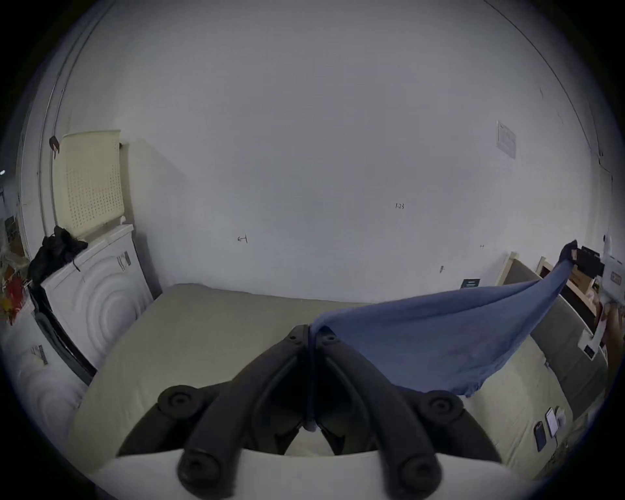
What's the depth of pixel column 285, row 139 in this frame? Roughly 0.579 meters
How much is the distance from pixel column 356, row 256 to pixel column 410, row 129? Roughly 0.574 meters
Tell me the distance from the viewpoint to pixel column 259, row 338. Roughly 0.603 meters
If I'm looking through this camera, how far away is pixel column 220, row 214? Roughly 0.702 meters
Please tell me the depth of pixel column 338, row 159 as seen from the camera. Roughly 0.611 meters
